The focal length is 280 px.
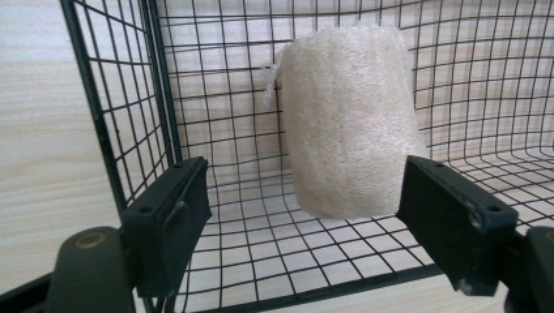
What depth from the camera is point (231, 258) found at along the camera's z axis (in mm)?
185

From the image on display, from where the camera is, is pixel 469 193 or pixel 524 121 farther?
pixel 524 121

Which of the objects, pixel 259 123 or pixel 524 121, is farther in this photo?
pixel 524 121

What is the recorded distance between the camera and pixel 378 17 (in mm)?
161

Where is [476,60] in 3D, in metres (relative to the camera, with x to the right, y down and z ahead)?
(0.128, -0.062, 0.180)

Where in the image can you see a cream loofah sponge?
(350, 123)

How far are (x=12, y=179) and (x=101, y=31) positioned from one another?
9.0 cm

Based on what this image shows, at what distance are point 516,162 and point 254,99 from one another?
204mm

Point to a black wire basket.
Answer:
[118, 98]

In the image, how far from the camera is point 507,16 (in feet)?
0.579

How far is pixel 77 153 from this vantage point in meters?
0.149

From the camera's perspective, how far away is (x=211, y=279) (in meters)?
0.187

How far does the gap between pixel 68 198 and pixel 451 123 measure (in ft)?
0.783

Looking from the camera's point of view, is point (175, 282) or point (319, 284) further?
point (319, 284)

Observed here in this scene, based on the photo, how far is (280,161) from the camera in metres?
0.173

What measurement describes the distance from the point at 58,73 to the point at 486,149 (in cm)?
26.8

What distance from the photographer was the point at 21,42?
0.131 m

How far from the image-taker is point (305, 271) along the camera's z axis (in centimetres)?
20.0

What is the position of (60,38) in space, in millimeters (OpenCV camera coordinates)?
(-103, -56, 134)
